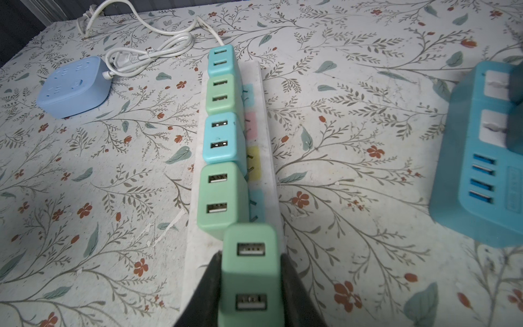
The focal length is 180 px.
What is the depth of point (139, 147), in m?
0.244
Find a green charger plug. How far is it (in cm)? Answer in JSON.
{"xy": [251, 301], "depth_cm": 7.2}
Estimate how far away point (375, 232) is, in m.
0.155
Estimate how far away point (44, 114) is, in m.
0.316
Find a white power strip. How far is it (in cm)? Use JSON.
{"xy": [204, 245], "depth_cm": 14.4}
